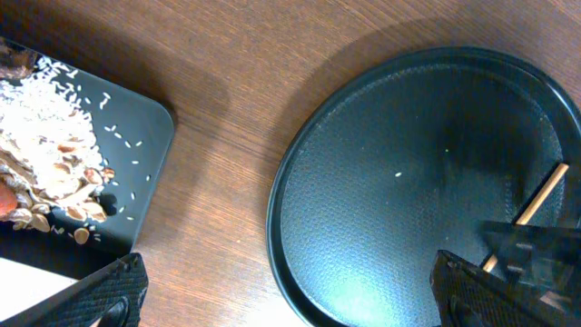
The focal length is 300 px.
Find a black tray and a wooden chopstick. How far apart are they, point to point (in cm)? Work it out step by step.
Black tray: at (422, 155), depth ≈ 31.8 cm
Wooden chopstick: at (559, 172), depth ≈ 33.2 cm
Gap across the image ≈ 16.4 cm
Depth gap = 33.2 − 31.8 = 1.4 cm
Distance = √(gap across the image² + depth gap²) = √(16.4² + 1.4²) = 16.5 cm
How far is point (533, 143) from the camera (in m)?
0.33
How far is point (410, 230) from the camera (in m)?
0.34
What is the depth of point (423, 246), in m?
0.35
